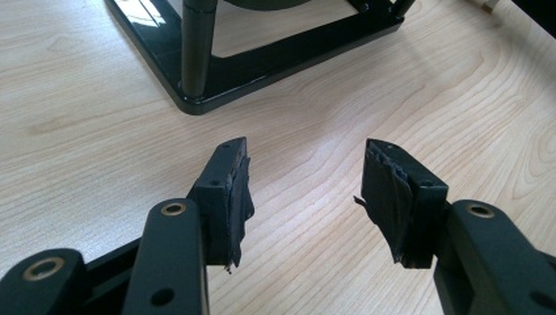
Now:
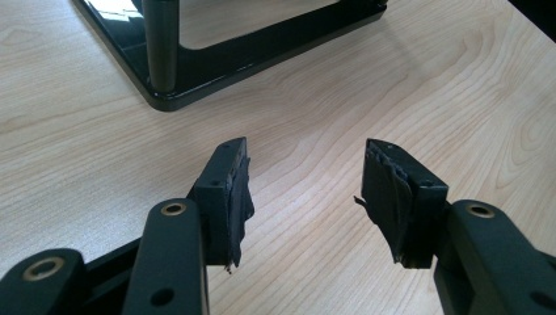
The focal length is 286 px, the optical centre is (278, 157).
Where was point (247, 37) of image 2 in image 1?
[270, 46]
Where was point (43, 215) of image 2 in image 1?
[83, 208]
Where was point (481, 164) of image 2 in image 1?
[498, 175]
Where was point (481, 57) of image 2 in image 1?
[498, 68]
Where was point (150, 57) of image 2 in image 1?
[183, 63]
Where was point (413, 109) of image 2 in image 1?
[430, 119]
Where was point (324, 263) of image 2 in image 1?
[342, 264]
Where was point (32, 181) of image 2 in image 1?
[73, 176]
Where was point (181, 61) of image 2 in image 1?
[211, 67]
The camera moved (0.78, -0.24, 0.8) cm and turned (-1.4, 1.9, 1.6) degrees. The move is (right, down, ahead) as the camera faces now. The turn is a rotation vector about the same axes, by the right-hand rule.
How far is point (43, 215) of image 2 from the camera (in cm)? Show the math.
Match in image 1: (83, 208)
Lens distortion: small
With the camera's turn undone = (83, 208) rotated by (1.4, -1.9, -1.6) degrees = (71, 208)
Parallax in x = 71 - 43 = 28 px
Pixels from centre = 71 - 278 = -207 px
Depth = (focal length × move right - pixels from centre × move ahead) / parallax = (286 × 0.78 - (-207) × 0.8) / 28 = (223.08 - (-165.6)) / 28 = 388.68 / 28 = 13.9 cm
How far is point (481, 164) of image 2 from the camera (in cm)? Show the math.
Match in image 1: (498, 175)
Lens distortion: small
With the camera's turn undone = (498, 175) rotated by (1.4, -1.9, -1.6) degrees = (483, 162)
Parallax in x = 483 - 481 = 2 px, too small to triangulate
Depth by eye ≈ 25.6 cm
